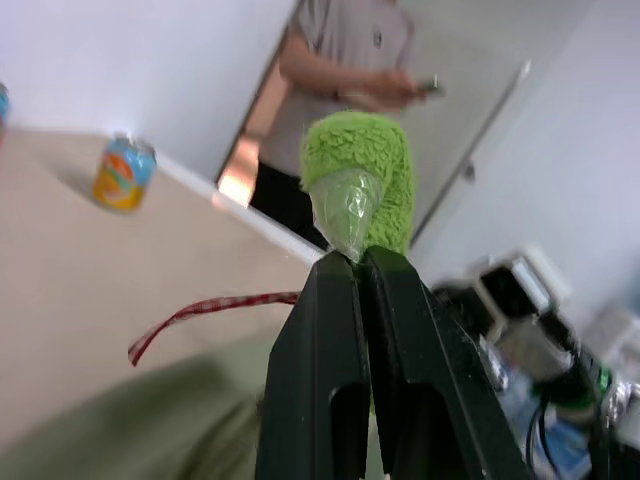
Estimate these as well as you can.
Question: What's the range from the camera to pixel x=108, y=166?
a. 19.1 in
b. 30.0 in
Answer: a

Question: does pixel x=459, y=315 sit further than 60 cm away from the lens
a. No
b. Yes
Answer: a

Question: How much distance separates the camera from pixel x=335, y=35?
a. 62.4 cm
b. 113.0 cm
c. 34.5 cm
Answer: b

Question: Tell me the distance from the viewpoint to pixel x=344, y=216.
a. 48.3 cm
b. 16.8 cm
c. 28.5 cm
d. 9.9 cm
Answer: d

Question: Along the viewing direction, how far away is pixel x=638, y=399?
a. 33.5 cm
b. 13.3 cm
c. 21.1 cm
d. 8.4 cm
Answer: a

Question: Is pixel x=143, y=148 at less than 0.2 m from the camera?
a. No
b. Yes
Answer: a

